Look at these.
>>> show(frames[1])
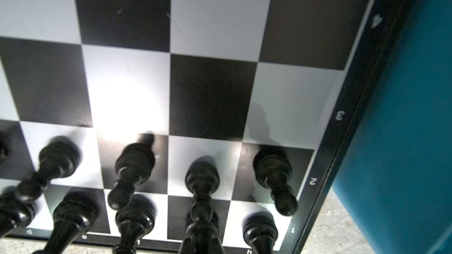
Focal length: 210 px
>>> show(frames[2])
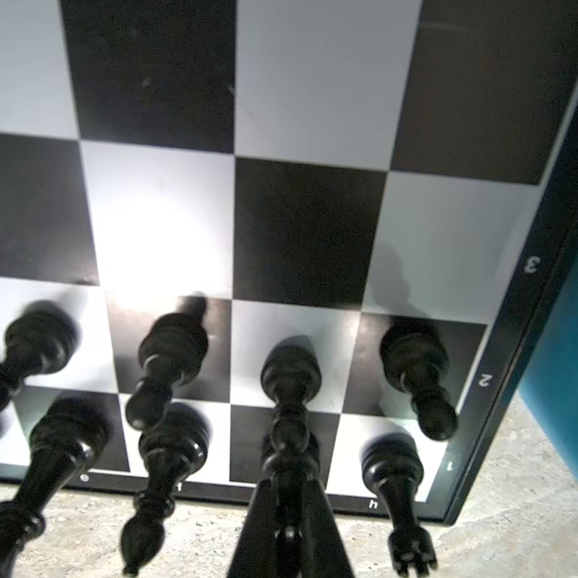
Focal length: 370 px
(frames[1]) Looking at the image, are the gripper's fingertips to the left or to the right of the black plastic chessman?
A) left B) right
B
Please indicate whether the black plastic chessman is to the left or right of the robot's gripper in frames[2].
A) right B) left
B
